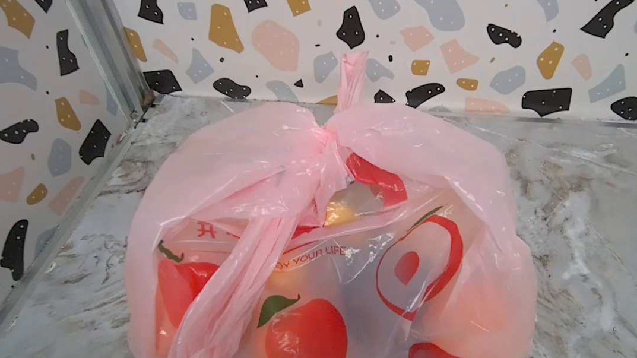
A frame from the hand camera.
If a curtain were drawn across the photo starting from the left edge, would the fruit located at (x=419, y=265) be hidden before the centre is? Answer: no
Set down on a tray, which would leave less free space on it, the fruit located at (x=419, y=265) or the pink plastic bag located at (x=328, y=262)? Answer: the pink plastic bag
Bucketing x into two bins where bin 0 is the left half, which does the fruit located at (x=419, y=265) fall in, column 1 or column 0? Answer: column 1
